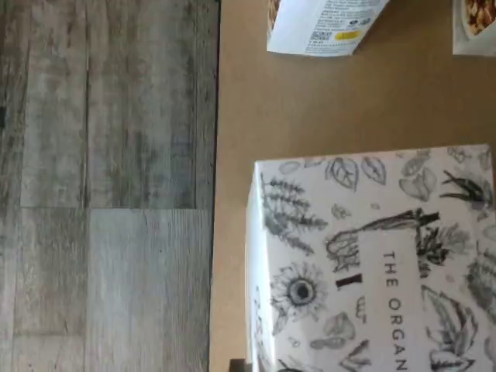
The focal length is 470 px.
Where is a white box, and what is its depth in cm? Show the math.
Position in the image: (308, 27)
Edge pixels: (268, 28), (369, 28)
Apparent span = 369 - 268 = 101 px
Real span ~ 6.0 cm
Depth = focal length * real span / apparent span = 470 * 6.0 / 101 = 27.9 cm
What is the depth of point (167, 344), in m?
0.365
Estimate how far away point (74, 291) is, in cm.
36.3
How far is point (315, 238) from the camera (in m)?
0.122
